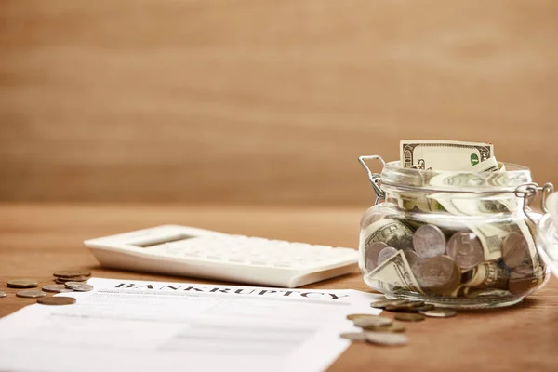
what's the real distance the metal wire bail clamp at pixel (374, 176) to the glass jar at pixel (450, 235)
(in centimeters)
approx. 10.1 centimetres
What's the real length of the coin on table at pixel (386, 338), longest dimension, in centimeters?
approx. 2.2 centimetres
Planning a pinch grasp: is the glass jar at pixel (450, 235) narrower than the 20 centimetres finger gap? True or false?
true
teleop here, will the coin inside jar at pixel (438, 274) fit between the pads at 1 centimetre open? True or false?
false
